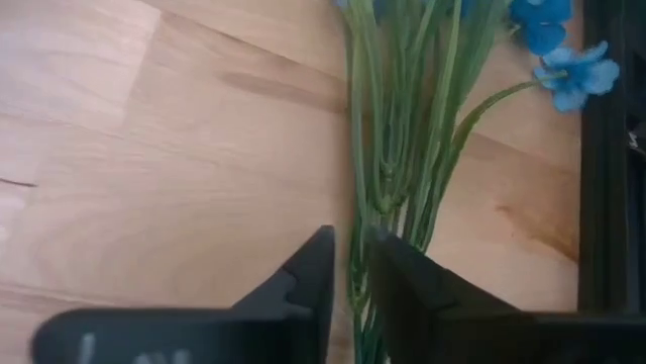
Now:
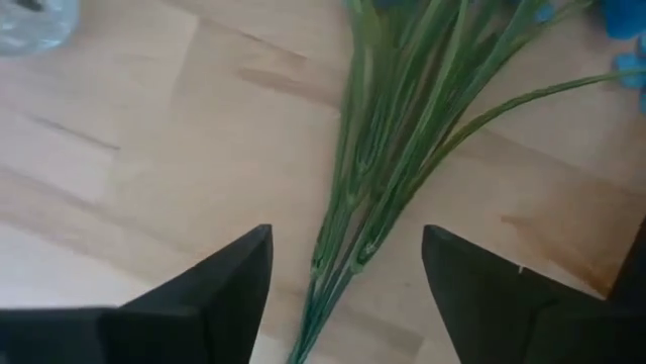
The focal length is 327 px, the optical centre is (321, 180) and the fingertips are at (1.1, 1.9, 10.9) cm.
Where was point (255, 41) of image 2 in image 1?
[237, 43]
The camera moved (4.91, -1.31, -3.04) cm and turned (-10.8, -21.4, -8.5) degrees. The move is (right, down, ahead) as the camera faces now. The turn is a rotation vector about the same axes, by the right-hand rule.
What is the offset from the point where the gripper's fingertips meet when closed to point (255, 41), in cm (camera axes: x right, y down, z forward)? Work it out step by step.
Match in image 1: (237, 43)
Lens distortion: small
With the camera's turn undone = (237, 43) rotated by (10.8, 21.4, 8.5) degrees = (387, -37)
Parallax in x = 387 - 255 = 132 px
Pixels from centre = 387 - 321 = 66 px
Depth = (focal length * move right - pixels from centre * move ahead) / parallax = (327 * 4.91 - 66 * (-3.04)) / 132 = (1605.57 - (-200.64)) / 132 = 1806.21 / 132 = 13.7 cm
Right of the camera = (x - centre x) * depth / focal length = (255 - 321) * 13.7 / 327 = -2.8 cm
Down from the camera = (y - centre y) * depth / focal length = (41 - 180) * 13.7 / 327 = -5.8 cm
Offset = (right, down, depth) - fingertips = (-2.8, -5.8, 13.7) - (1.1, 1.9, 10.9) = (-3.9, -7.7, 2.8) cm
If I closed now, would that point be between the fingertips? no
